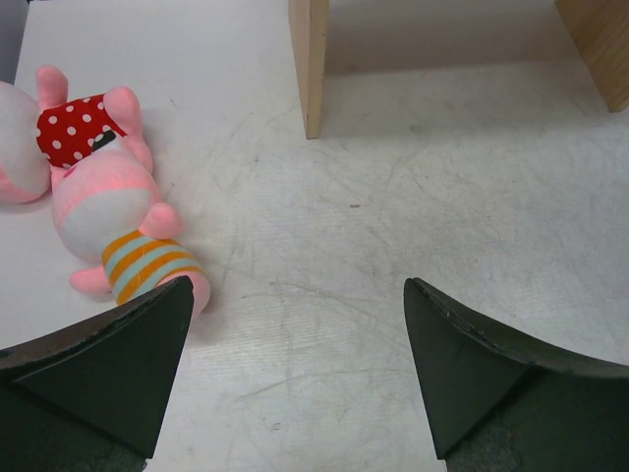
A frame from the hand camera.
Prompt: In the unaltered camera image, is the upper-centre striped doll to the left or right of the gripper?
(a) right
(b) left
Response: b

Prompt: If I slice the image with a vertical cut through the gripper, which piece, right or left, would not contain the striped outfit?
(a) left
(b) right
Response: b

